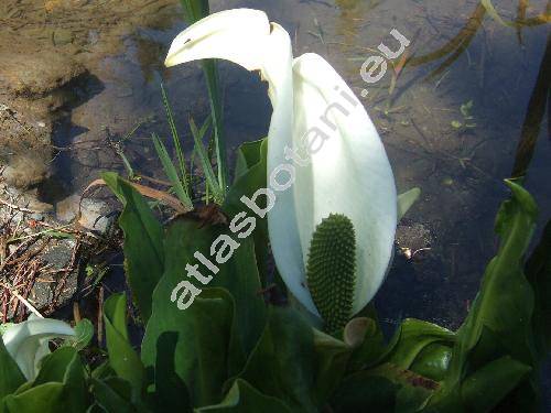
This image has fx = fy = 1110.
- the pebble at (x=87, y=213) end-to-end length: 58 mm
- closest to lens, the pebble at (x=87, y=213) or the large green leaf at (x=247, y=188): The large green leaf
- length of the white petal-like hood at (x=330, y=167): 209 mm
